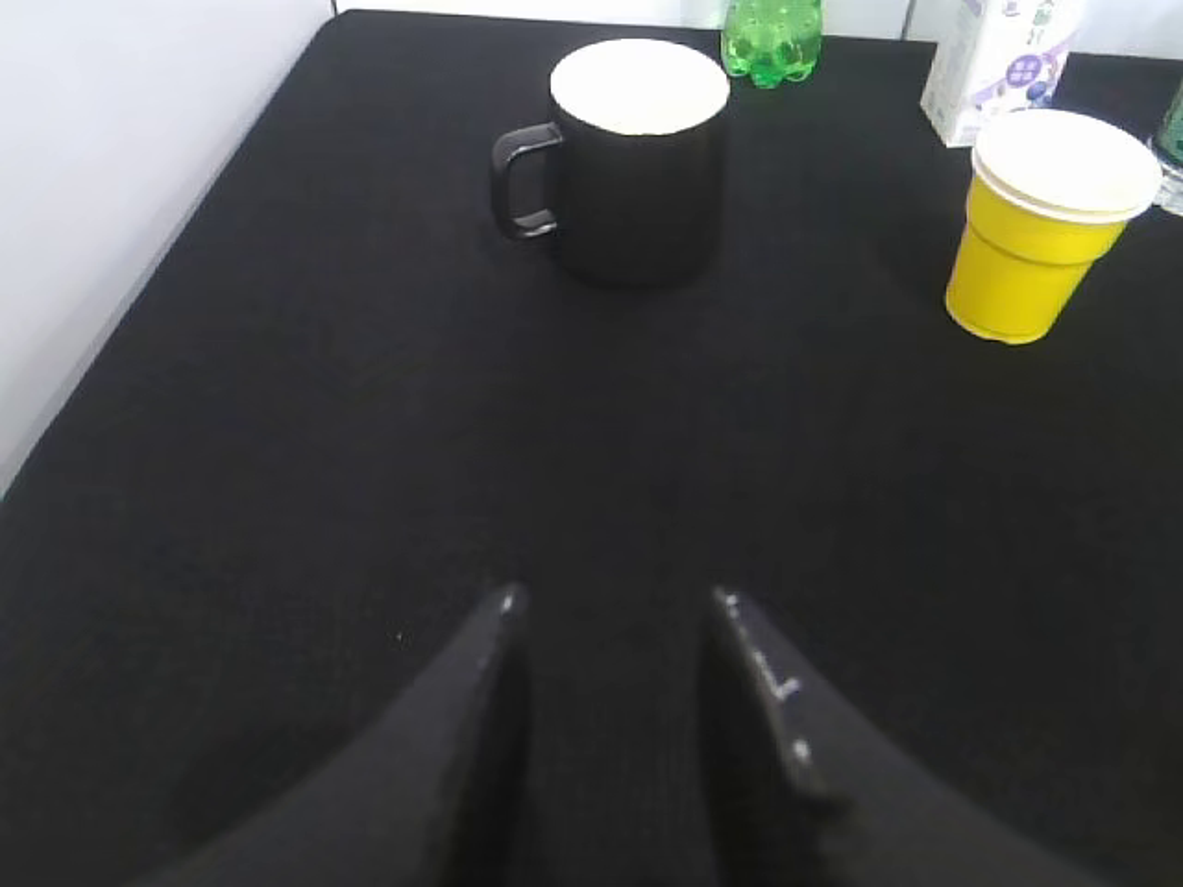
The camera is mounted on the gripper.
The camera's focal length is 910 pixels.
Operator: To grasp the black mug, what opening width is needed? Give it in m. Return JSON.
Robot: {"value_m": 0.104}
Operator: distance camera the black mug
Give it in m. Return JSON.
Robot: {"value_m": 0.385}
